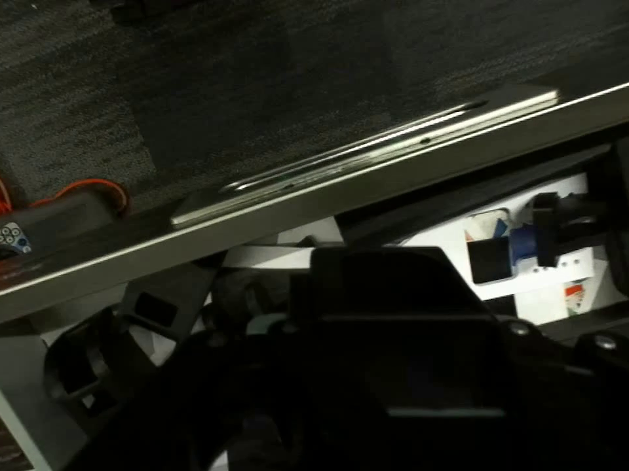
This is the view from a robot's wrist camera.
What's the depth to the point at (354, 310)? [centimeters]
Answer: It's 13.0 cm away.
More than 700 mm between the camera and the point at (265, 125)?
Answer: Yes.
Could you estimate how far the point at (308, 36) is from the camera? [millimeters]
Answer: Roughly 925 mm.
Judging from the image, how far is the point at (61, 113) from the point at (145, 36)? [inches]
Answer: They're about 9.4 in apart.
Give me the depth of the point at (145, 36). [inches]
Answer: I'd estimate 36.3 in.
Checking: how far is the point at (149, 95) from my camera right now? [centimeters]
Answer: I'd say 95.8 cm.
